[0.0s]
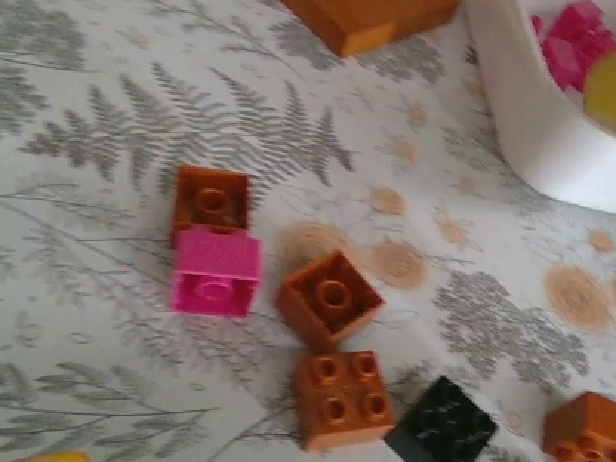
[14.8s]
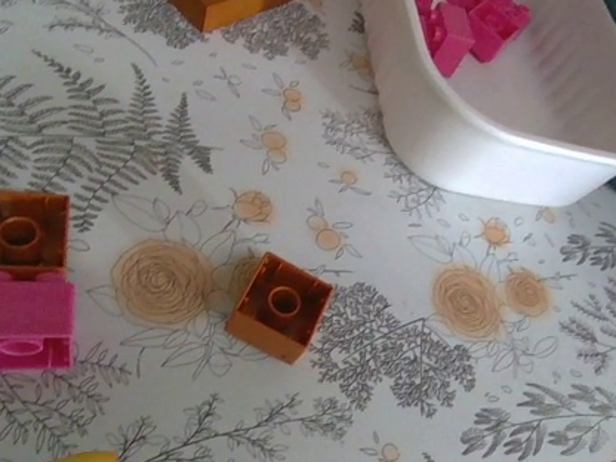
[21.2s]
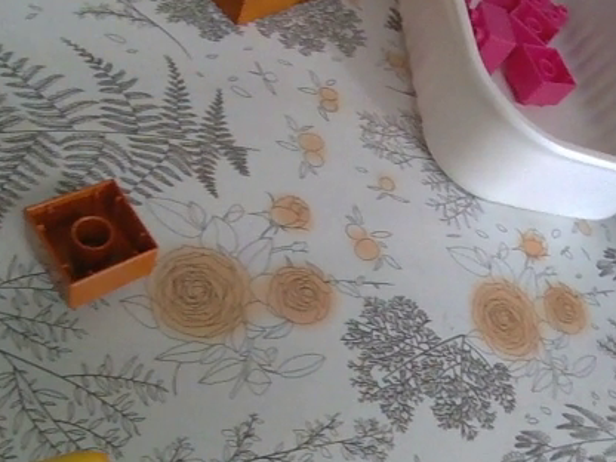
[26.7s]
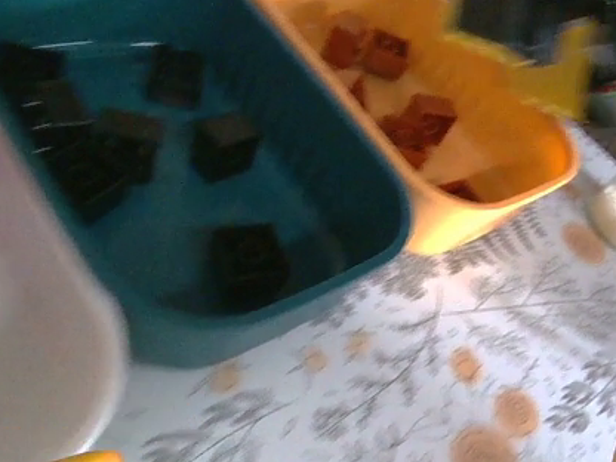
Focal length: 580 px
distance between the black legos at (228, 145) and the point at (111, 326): 14.6 centimeters
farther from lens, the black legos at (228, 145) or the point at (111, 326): the black legos at (228, 145)
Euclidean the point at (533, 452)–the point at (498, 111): 24.5 centimeters
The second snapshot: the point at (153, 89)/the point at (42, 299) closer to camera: the point at (42, 299)
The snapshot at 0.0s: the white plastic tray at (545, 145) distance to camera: 31.3 centimeters
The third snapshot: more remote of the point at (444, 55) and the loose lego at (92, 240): the point at (444, 55)
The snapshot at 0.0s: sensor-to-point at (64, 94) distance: 29.1 centimeters
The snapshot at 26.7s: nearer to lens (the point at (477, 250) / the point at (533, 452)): the point at (533, 452)
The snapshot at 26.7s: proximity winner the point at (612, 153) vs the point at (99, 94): the point at (99, 94)
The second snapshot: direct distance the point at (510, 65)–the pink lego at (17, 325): 35.9 centimeters
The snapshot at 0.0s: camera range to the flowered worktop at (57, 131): 27.7 centimeters
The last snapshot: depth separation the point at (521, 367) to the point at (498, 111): 8.9 centimeters
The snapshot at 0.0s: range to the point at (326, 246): 27.8 centimeters
